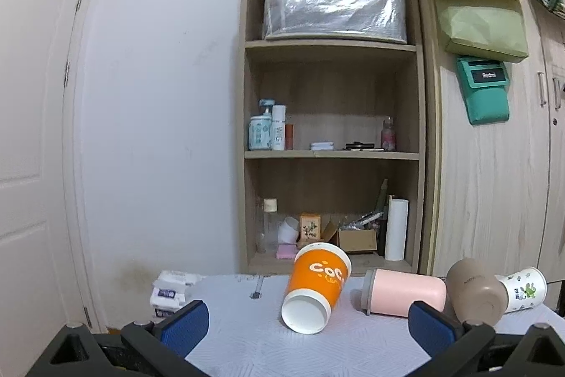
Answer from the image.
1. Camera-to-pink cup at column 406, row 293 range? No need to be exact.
390 millimeters
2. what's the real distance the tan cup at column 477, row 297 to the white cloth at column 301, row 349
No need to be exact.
225 millimeters
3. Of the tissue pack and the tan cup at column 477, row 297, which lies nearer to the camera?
The tan cup
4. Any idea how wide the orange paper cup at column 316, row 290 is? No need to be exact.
69 millimeters
